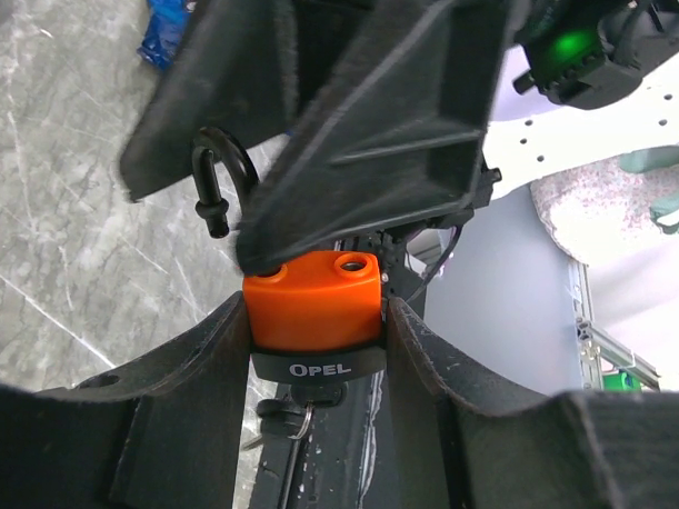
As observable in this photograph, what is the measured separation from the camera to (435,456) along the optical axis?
6.8 cm

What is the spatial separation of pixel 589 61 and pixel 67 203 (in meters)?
0.343

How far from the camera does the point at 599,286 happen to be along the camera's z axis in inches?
52.49

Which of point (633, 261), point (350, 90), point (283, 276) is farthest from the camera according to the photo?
point (633, 261)

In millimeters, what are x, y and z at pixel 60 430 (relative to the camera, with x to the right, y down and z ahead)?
(-31, 19, 47)

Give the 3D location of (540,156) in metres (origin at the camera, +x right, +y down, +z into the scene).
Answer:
(0.182, -0.089, 0.392)

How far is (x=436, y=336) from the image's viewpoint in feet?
0.348

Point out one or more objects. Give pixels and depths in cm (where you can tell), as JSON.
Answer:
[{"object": "key", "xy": [292, 398]}, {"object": "padlock", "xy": [312, 300], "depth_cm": 12.6}]

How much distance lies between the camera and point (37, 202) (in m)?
0.304

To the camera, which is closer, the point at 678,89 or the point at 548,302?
the point at 678,89

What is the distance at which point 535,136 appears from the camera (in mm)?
389

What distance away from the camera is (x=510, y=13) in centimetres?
10.7

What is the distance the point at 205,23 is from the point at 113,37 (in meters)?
0.321

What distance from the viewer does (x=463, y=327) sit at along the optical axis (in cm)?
55.4

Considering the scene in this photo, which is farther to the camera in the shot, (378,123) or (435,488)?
(378,123)

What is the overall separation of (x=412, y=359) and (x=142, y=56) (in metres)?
0.408

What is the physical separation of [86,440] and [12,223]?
310 mm

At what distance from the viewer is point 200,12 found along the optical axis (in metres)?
0.134
